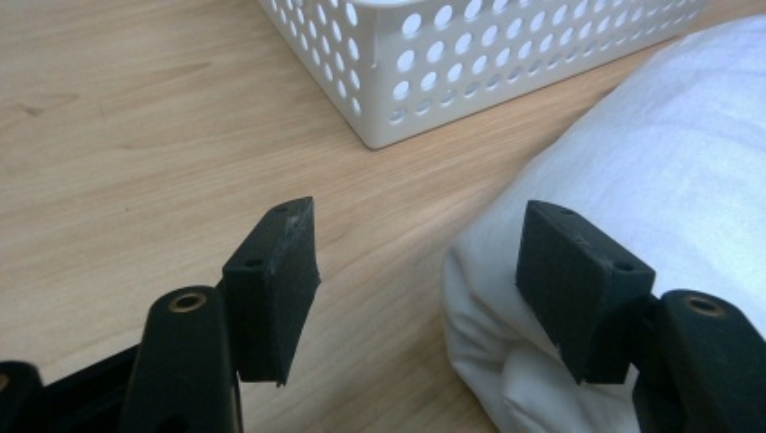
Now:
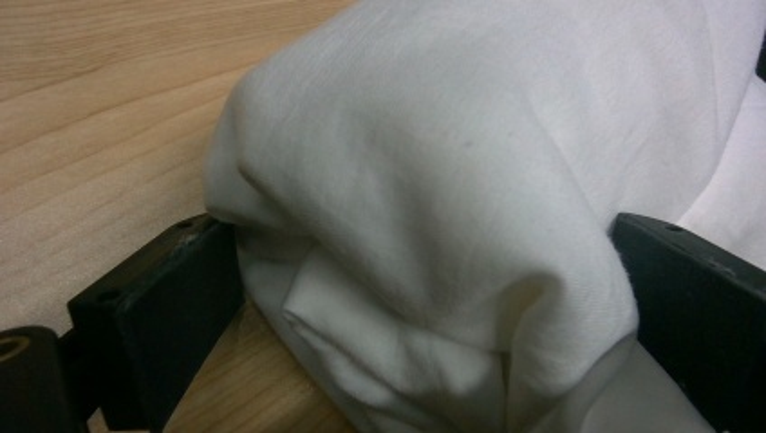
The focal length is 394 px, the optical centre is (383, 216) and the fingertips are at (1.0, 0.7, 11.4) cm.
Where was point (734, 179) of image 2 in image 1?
out of view
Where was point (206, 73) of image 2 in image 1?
[406, 228]
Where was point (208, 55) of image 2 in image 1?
[405, 215]
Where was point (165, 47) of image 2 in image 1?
[378, 214]
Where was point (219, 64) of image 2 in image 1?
[413, 221]
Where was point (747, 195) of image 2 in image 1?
out of view
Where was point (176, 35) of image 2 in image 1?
[382, 204]
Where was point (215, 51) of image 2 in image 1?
[409, 212]
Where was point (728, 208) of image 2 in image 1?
out of view
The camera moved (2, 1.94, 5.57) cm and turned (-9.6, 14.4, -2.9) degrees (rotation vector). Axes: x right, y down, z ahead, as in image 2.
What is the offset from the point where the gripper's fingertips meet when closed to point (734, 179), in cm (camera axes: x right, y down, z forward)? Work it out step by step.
Same point in image 1: out of view, so can't triangulate
Depth by eye ≈ 12.1 cm
Right of the camera = (x - centre x) · depth / focal length = (734 - 383) · 12.1 / 394 = 10.8 cm
Down from the camera = (y - centre y) · depth / focal length = (179 - 216) · 12.1 / 394 = -1.1 cm
Offset = (right, down, depth) - fingertips = (10.8, -1.1, 12.1) - (1.0, 0.7, 11.4) = (9.8, -1.8, 0.7) cm
Between the fingers? no
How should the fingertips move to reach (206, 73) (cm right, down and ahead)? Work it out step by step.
Same point in image 1: (406, 228)
Lens distortion: small
Without the rotation = (406, 228) rotated by (9.6, -14.4, 2.9) degrees = (307, 160)
Shift in x = 307 - 206 = 101 px
Pixels from centre = 307 - 383 = -76 px
Depth = (focal length · move right - pixels from centre · move ahead) / shift = (394 · 2 - (-76) · 5.57) / 101 = (788 - (-423.32)) / 101 = 1211.32 / 101 = 12.0 cm
Right of the camera = (x - centre x) · depth / focal length = (206 - 383) · 12.0 / 394 = -5.4 cm
Down from the camera = (y - centre y) · depth / focal length = (73 - 216) · 12.0 / 394 = -4.4 cm
Offset = (right, down, depth) - fingertips = (-5.4, -4.4, 12.0) - (1.0, 0.7, 11.4) = (-6.4, -5.1, 0.6) cm
Between the fingers? no
